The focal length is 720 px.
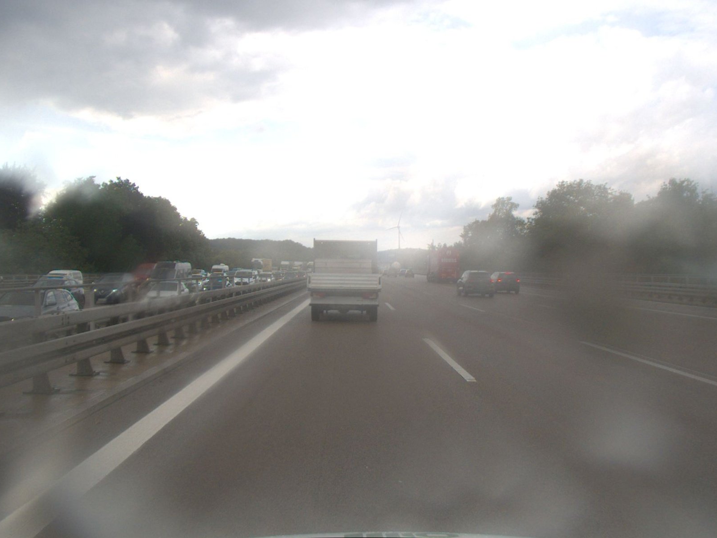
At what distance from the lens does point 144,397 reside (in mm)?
8585

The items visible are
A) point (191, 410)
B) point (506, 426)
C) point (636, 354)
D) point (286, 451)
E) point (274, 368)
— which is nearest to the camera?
point (286, 451)

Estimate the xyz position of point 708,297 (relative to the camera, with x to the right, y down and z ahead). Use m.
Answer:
(18.74, 1.45, 38.65)

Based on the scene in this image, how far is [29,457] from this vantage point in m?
5.80

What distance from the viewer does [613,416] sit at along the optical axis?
7737 mm

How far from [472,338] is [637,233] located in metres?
54.6

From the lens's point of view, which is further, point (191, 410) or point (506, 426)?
point (191, 410)

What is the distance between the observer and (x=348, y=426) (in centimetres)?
708

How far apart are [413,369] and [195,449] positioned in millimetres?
5528

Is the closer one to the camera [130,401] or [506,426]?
[506,426]

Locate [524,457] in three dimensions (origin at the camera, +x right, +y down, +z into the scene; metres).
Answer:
(1.37, 1.49, 5.97)

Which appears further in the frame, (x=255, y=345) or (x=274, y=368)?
(x=255, y=345)

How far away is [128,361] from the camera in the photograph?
1086 centimetres

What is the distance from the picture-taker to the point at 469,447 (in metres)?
6.27

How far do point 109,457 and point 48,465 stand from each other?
1.44 ft

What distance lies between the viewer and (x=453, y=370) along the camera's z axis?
1110 cm

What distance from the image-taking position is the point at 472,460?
19.3ft

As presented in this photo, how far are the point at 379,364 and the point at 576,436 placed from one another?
5.29 meters

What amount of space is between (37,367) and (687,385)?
329 inches

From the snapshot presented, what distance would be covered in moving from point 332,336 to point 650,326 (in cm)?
990

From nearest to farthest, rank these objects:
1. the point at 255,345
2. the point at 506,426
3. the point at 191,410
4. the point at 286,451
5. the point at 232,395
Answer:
1. the point at 286,451
2. the point at 506,426
3. the point at 191,410
4. the point at 232,395
5. the point at 255,345

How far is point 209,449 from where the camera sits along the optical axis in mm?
6135

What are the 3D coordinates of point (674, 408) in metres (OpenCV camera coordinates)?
(3.60, 1.51, 8.22)
